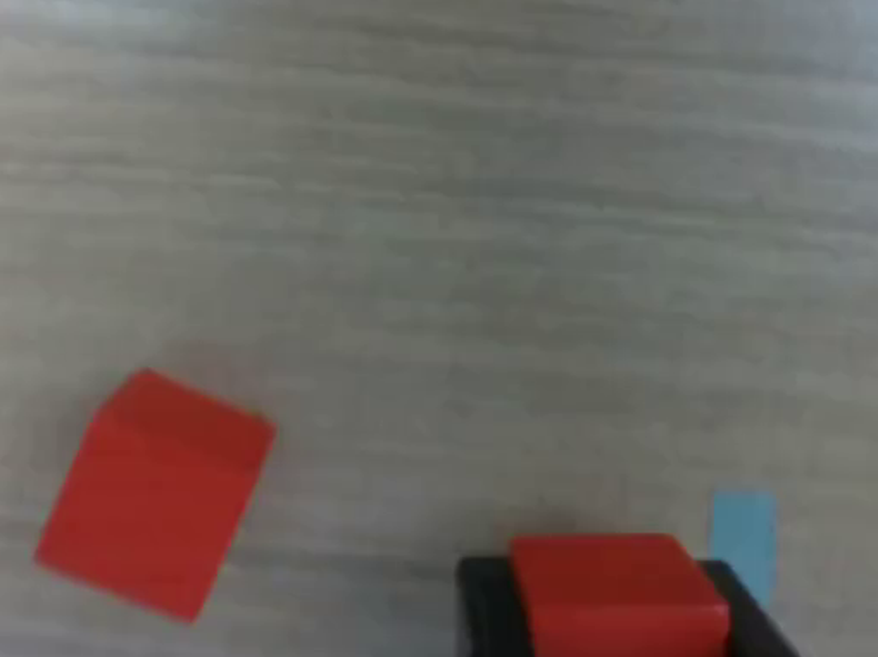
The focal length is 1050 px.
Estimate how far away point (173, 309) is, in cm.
17.4
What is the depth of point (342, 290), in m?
0.173
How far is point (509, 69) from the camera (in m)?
0.166
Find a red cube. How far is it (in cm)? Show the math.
Position in the image: (169, 459)
Opposite edges: (112, 592), (199, 391)
Size in the image = √((199 − 112)² + (592 − 391)²) = 219 px
True size ≈ 3.4 cm
Depth = focal length × true size ÷ size in the image = 1050 × 3.4 ÷ 219 = 16.3 cm
